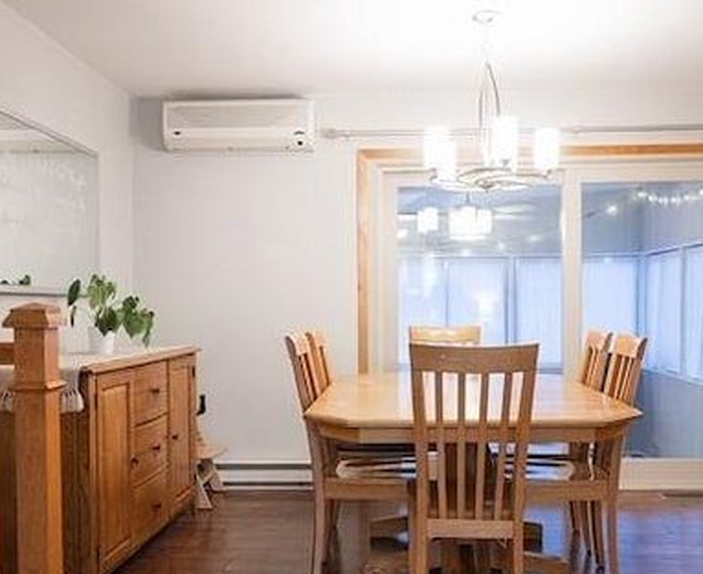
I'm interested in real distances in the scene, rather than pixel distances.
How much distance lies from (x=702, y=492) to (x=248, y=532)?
2557 mm

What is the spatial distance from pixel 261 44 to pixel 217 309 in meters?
1.62

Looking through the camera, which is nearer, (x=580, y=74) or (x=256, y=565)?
(x=256, y=565)

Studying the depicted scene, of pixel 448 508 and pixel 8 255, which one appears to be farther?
pixel 8 255

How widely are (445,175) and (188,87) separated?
77.0 inches

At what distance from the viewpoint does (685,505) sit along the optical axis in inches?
153

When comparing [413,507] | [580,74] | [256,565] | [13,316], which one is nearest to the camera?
[13,316]

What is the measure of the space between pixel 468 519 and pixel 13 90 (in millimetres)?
2588

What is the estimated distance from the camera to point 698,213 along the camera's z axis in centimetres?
437

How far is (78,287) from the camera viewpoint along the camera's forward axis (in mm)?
3469

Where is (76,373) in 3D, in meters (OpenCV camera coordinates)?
(-0.95, 0.30, 2.74)

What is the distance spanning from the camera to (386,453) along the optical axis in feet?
11.0

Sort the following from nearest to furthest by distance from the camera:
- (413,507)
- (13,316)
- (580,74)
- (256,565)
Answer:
(13,316) → (413,507) → (256,565) → (580,74)

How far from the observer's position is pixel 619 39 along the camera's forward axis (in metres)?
3.49

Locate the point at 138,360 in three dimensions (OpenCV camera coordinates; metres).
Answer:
(-0.87, 0.31, 3.22)

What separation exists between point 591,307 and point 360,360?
4.67 feet

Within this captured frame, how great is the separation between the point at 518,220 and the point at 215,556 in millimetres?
2556

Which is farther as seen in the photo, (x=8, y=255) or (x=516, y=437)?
(x=8, y=255)

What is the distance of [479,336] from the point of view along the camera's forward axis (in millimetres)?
4353

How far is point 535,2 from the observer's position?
3.08 meters

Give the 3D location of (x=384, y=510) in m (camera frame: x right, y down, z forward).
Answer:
(0.18, 1.19, 3.97)

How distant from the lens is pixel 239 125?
444 centimetres

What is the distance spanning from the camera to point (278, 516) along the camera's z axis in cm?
390
